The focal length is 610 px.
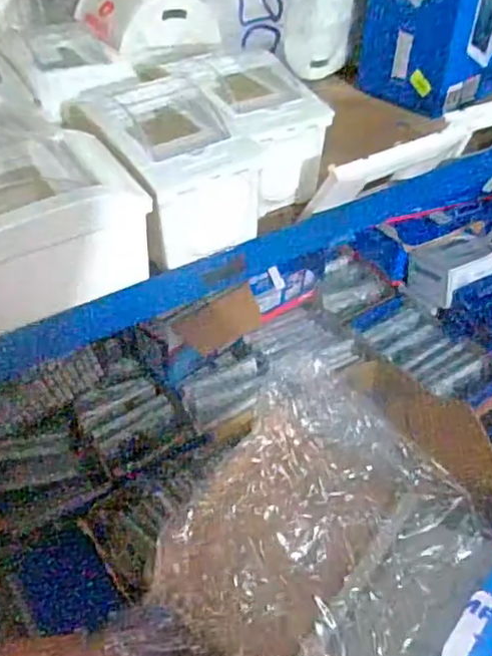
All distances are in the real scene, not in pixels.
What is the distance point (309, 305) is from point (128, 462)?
41.7cm

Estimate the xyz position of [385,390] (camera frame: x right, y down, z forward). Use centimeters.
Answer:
(21.3, 9.7, 92.9)

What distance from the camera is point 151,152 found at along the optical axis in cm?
34.0

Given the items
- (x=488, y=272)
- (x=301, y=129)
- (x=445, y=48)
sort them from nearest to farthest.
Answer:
1. (x=301, y=129)
2. (x=445, y=48)
3. (x=488, y=272)

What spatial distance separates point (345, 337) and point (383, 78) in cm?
50.3

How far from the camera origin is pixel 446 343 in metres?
0.973

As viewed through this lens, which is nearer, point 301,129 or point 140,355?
point 301,129

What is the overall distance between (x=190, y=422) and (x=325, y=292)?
0.362 m

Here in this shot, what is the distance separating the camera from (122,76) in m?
0.425

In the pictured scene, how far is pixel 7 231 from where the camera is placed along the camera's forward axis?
0.963 feet

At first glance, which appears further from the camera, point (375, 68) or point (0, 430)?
point (0, 430)

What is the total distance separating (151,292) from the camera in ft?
2.851

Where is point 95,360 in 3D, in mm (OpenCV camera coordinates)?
(-211, 47, 862)

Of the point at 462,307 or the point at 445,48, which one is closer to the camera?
the point at 445,48

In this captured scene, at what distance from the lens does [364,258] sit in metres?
1.088

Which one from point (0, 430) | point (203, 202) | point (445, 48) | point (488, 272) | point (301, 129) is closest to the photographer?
point (203, 202)

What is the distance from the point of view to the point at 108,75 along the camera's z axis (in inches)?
16.76

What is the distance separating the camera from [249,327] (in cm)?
93.6

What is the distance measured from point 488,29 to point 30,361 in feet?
2.171

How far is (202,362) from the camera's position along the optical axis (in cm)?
91.0

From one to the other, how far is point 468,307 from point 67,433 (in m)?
0.650

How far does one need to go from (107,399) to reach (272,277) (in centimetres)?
30.1

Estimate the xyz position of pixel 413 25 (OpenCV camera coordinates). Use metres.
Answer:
(0.141, -0.253, 0.527)
